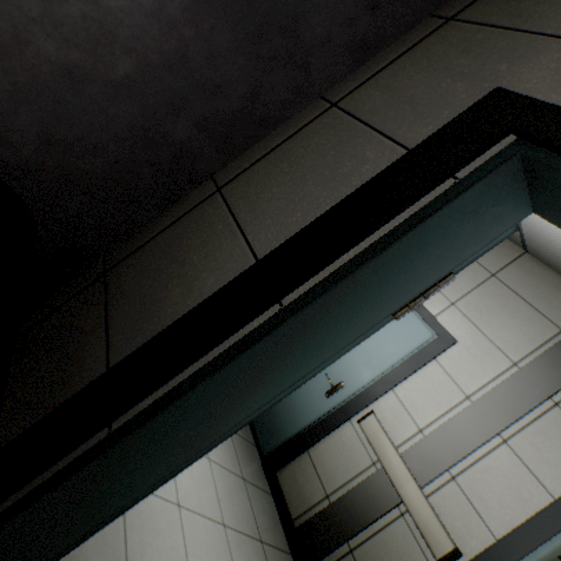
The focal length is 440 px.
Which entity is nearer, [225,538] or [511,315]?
[225,538]

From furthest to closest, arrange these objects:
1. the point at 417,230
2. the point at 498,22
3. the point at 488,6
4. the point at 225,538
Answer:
1. the point at 225,538
2. the point at 488,6
3. the point at 498,22
4. the point at 417,230

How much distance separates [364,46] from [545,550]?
11.1 ft

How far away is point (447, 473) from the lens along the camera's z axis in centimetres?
367

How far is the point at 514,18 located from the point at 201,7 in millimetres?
933

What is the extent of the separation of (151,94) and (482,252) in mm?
1089

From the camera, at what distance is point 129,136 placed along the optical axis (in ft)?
4.56

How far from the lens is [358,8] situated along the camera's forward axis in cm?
139

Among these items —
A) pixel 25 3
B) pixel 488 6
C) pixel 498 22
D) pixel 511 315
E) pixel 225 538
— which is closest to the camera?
pixel 25 3

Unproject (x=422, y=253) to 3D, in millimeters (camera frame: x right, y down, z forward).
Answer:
(327, -67, 1021)

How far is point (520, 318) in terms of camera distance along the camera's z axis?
4.04m

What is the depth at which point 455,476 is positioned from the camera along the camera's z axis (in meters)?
3.63

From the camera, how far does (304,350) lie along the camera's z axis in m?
1.08

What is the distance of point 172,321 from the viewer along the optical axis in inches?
46.9

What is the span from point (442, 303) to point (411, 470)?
62.9 inches

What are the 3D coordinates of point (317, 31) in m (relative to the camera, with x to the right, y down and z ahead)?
(0.12, -0.83, 1.39)

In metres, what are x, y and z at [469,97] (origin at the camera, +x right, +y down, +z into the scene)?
(0.50, -0.49, 1.12)

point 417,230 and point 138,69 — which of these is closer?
point 417,230

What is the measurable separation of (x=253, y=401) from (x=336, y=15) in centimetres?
122

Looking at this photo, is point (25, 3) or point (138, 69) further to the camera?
point (138, 69)

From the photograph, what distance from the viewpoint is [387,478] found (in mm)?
3840

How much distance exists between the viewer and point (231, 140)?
1515 millimetres

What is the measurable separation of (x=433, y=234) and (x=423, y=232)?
0.10ft
